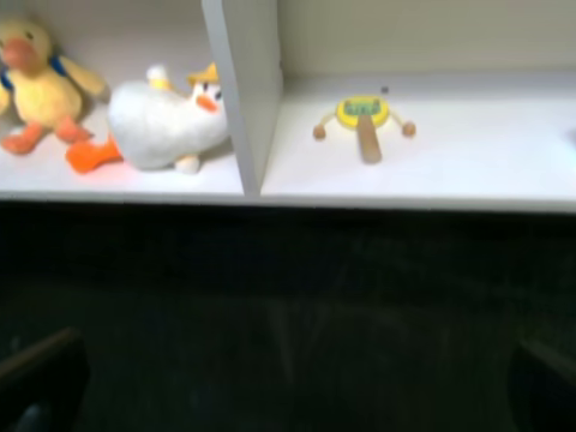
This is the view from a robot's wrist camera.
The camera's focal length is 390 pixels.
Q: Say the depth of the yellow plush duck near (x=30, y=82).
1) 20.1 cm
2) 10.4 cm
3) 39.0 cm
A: 3) 39.0 cm
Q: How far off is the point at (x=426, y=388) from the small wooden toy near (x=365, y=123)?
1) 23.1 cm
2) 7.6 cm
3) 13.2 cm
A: 1) 23.1 cm
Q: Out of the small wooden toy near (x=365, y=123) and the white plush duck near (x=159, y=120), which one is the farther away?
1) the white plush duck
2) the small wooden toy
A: 2) the small wooden toy
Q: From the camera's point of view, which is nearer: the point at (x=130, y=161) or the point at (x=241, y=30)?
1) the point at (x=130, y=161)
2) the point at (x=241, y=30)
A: 2) the point at (x=241, y=30)
